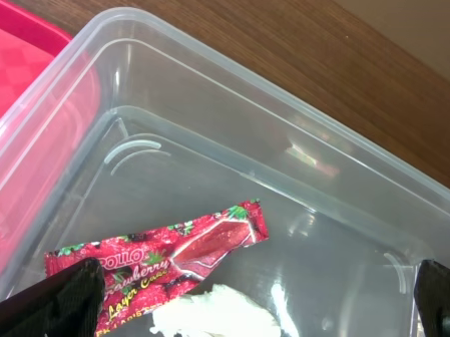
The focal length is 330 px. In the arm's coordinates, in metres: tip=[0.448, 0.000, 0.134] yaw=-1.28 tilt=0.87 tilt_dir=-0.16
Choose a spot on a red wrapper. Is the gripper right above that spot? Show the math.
Red wrapper: pixel (163, 252)
Going straight down, the gripper lands at: (172, 269)
Error right in the picture ≈ -0.005 m
Error up in the picture ≈ 0.010 m
Picture right, in the arm's axes = (cos(yaw), sin(yaw)) = (cos(-1.28), sin(-1.28)) = (0.287, -0.958)
Picture up, in the arm's axes = (-sin(yaw), cos(yaw)) = (0.958, 0.287)
Move = error right × picture right + error up × picture up = -0.005 × (0.287, -0.958) + 0.010 × (0.958, 0.287) = (0.008, 0.008) m
Target = tip + move = (0.448, 0.000) + (0.008, 0.008) = (0.456, 0.008) m
Distance to move = √(0.008² + 0.008²) = 0.011 m
Lined up (within 0.02 m)? 0.011 < 0.02, so yes
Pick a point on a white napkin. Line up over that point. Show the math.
White napkin: pixel (212, 312)
Going straight down, the gripper lands at: (172, 269)
Error right in the picture ≈ 0.026 m
Error up in the picture ≈ -0.024 m
Picture right, in the arm's axes = (cos(yaw), sin(yaw)) = (cos(-1.28), sin(-1.28)) = (0.287, -0.958)
Picture up, in the arm's axes = (-sin(yaw), cos(yaw)) = (0.958, 0.287)
Move = error right × picture right + error up × picture up = 0.026 × (0.287, -0.958) + (-0.024) × (0.958, 0.287) = (-0.016, -0.032) m
Target = tip + move = (0.448, 0.000) + (-0.016, -0.032) = (0.432, -0.032) m
Distance to move = √((-0.016)² + (-0.032)²) = 0.036 m
Lined up before moving (within 0.02 m)? 0.036 ≥ 0.02, so no
